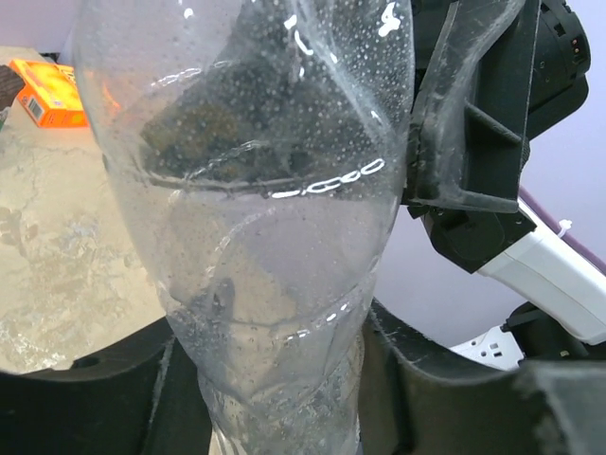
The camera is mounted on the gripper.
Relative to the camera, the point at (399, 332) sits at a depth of 0.09m.
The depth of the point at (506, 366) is 0.39m.
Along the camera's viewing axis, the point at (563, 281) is 0.30m out.
